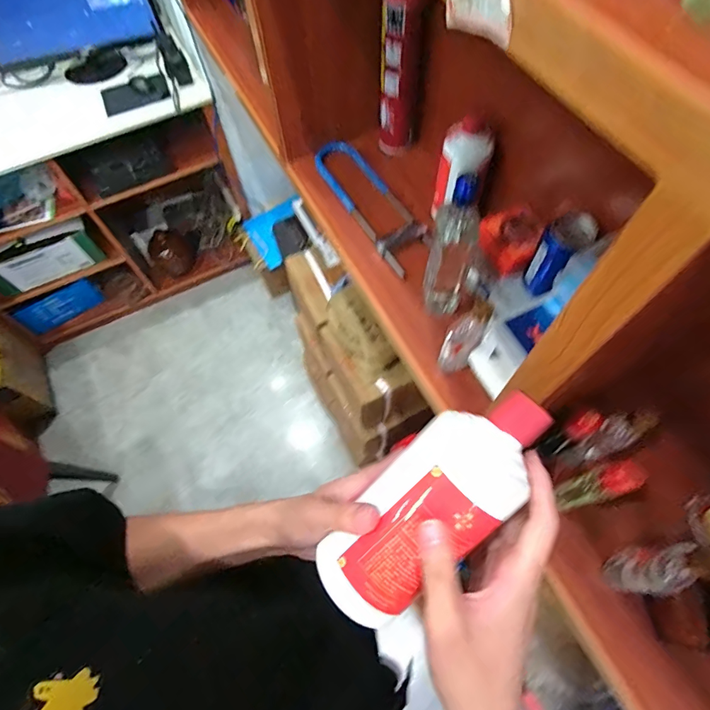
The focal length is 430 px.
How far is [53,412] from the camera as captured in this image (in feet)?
5.616

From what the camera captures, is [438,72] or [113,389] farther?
[113,389]

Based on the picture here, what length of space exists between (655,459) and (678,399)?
3.71 inches

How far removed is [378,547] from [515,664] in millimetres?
99

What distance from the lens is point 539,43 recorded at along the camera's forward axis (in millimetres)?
219

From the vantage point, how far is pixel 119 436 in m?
1.715

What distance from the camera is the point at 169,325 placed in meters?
1.906

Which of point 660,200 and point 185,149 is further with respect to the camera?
point 185,149

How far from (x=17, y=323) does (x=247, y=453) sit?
1032 mm

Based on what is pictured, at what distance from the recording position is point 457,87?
0.735 metres

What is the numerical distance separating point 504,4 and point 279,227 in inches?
51.92

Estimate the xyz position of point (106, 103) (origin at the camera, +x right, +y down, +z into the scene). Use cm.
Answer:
(-75.6, -76.5, 131.8)

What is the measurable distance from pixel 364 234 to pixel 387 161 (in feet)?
0.666

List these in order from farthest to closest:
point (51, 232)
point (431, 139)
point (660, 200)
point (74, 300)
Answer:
1. point (74, 300)
2. point (51, 232)
3. point (431, 139)
4. point (660, 200)

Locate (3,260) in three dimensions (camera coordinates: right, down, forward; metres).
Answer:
(-1.198, -0.321, 1.475)

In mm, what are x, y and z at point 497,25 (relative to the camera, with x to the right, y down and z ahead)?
(77, -178, 233)

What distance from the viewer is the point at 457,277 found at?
0.659 m

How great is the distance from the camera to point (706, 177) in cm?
17.3

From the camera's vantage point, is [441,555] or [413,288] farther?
[413,288]

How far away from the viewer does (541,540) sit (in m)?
0.267

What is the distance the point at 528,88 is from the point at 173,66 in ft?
3.688

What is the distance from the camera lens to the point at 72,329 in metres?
1.826

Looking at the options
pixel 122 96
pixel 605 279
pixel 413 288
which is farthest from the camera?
pixel 122 96
